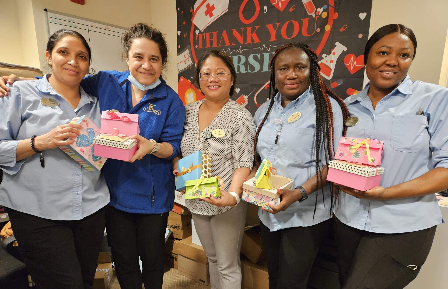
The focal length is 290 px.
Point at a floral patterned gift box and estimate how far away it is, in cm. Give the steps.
Pixel: (265, 193)
Edges: (242, 197), (293, 184)
Span in pixels = sqrt((293 - 242)**2 + (197 - 184)**2) = 53 px
Actual span ~ 19.0 cm
Depth = focal length * actual span / span in pixels = 290 * 19.0 / 53 = 104.0 cm
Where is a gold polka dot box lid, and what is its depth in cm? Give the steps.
Pixel: (114, 141)
Edges: (93, 138), (136, 143)
Span in pixels = sqrt((136 - 93)**2 + (143 - 138)**2) = 43 px
Actual span ~ 14.5 cm
Depth = focal length * actual span / span in pixels = 290 * 14.5 / 43 = 97.8 cm
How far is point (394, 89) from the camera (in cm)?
93.9
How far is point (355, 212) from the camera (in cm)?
96.3
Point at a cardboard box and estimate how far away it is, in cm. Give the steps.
Pixel: (192, 261)
Edges: (182, 240), (205, 284)
Span in pixels = sqrt((205 - 182)**2 + (284 - 240)**2) = 50 px
Actual span ~ 29.1 cm
Depth = focal length * actual span / span in pixels = 290 * 29.1 / 50 = 168.8 cm
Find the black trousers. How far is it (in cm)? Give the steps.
Pixel: (59, 249)
Edges: (14, 234), (96, 261)
Span in pixels = sqrt((96 - 14)**2 + (261 - 234)**2) = 86 px
Actual span ~ 29.7 cm
Depth = focal length * actual span / span in pixels = 290 * 29.7 / 86 = 100.2 cm
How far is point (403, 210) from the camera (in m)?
0.89
